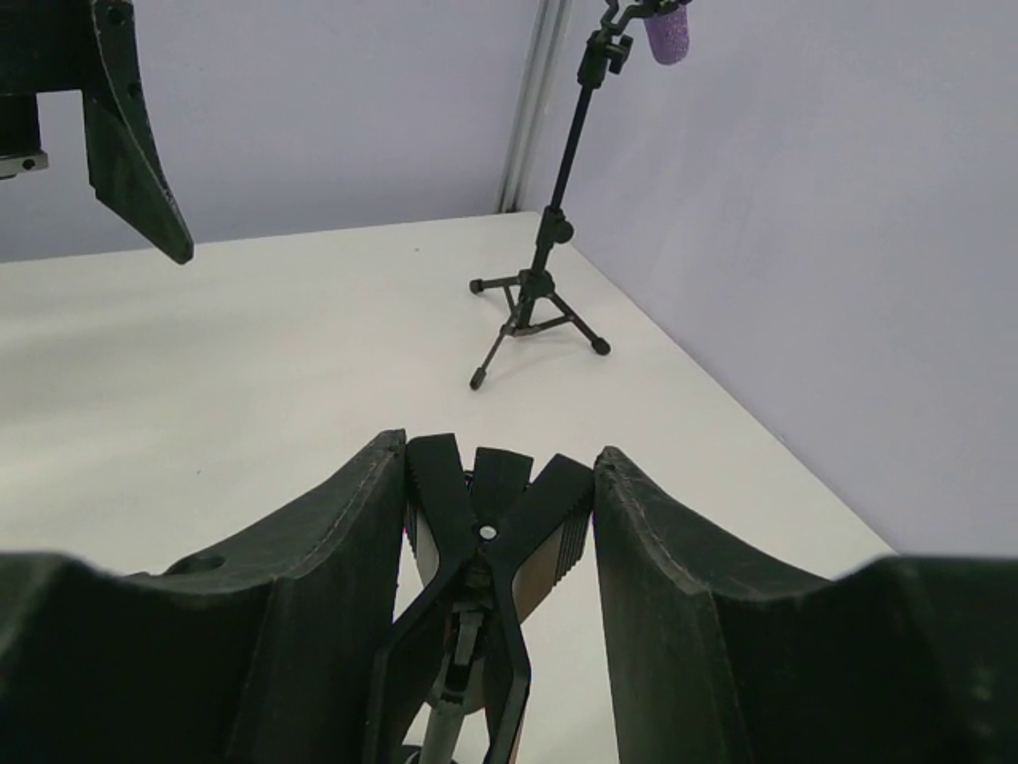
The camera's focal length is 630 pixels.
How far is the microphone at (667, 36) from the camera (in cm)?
52.0
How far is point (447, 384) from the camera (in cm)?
57.8
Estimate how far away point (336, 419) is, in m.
0.523
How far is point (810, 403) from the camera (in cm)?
62.7
